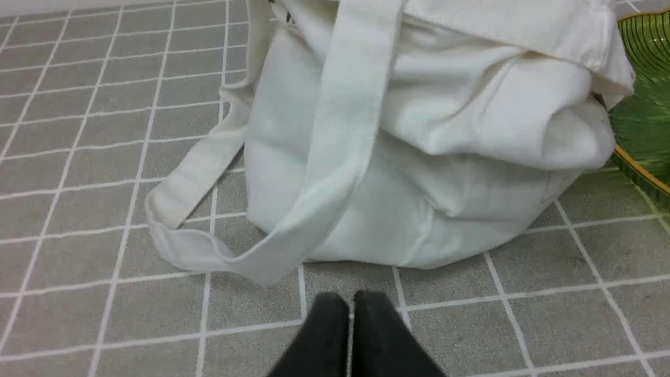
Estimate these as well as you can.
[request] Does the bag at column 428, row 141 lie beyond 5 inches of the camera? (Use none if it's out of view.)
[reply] Yes
